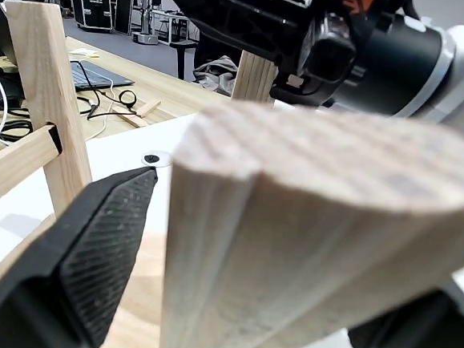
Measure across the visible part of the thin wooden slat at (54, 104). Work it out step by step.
Physical size ≈ 3.1 cm
Opposite edges: (29, 110), (75, 100)
Size in the image = sqrt((75 - 29)^2 + (110 - 100)^2) = 47 px
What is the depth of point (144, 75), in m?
0.942
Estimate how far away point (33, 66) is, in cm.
15.1
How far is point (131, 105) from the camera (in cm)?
65.1
